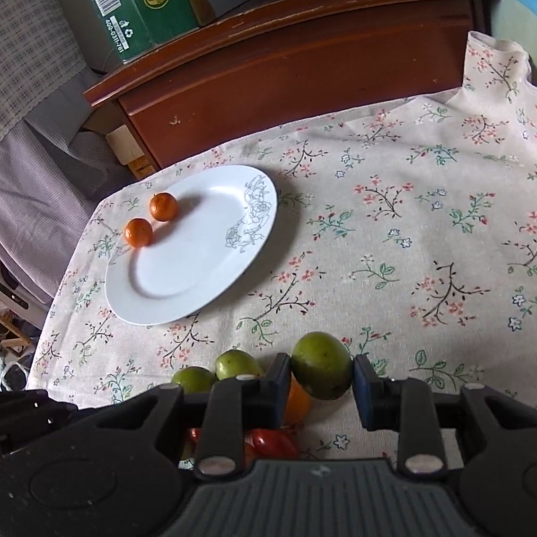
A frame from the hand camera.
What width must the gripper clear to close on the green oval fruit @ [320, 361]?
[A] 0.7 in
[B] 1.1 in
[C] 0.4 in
[B]
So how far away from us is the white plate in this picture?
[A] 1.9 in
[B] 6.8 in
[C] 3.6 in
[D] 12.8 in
[D]
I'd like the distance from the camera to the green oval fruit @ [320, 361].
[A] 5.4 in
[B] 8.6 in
[A]
